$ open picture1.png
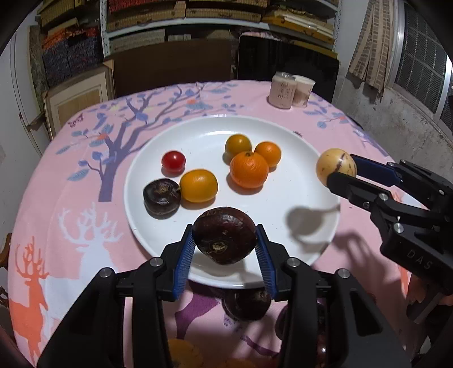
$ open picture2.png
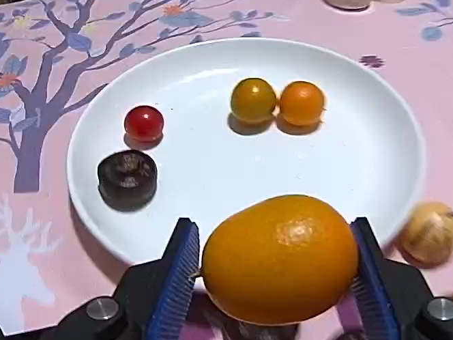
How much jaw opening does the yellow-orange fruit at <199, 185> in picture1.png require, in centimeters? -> About 3.9 centimetres, judging by the image.
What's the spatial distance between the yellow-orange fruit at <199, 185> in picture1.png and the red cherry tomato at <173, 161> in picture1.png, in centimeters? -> Looks like 5.7 centimetres.
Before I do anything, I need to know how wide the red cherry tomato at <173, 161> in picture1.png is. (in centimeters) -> 3.0 centimetres or so.
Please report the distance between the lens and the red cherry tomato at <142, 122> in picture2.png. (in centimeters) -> The depth is 30.7 centimetres.
